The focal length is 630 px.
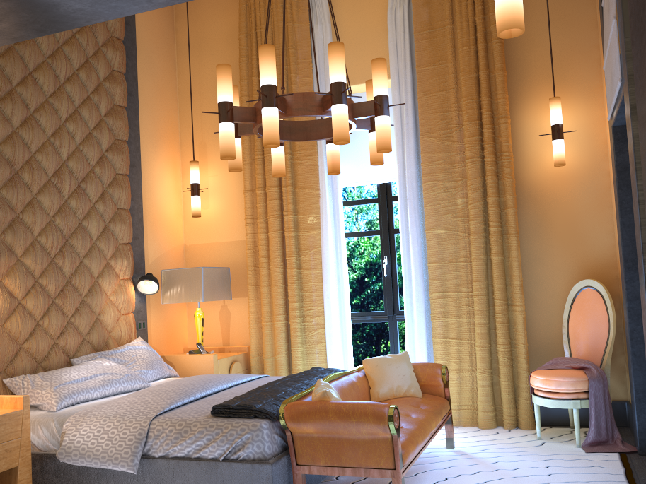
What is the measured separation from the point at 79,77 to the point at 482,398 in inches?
159

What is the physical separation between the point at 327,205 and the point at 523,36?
7.07ft

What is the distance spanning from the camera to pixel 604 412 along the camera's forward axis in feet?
13.9

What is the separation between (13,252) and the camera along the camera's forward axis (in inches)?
166

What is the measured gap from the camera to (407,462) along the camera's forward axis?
3.17 metres

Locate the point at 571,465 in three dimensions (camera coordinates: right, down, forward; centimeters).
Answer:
(154, 139, 382)

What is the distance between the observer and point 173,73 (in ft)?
20.7

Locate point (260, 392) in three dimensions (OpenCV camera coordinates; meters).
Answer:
(-0.37, 0.89, 3.69)

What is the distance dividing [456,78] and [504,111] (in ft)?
1.65

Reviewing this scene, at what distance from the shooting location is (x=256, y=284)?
5.75m

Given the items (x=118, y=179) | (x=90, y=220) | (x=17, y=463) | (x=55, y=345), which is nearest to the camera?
(x=17, y=463)

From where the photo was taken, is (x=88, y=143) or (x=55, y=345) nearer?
(x=55, y=345)

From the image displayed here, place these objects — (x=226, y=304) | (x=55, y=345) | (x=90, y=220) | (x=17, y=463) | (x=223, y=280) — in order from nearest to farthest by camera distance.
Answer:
(x=17, y=463) < (x=55, y=345) < (x=90, y=220) < (x=223, y=280) < (x=226, y=304)

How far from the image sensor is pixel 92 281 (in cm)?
487

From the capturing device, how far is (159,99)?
6046mm

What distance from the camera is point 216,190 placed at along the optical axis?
241 inches

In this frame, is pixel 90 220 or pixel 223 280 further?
pixel 223 280

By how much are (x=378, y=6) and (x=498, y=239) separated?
7.79ft

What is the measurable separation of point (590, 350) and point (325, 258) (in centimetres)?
227

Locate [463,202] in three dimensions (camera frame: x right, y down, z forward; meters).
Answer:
(1.16, -0.33, 5.13)

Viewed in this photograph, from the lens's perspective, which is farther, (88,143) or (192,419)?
(88,143)

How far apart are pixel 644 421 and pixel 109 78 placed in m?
4.77

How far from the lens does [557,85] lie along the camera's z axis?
5.05 m
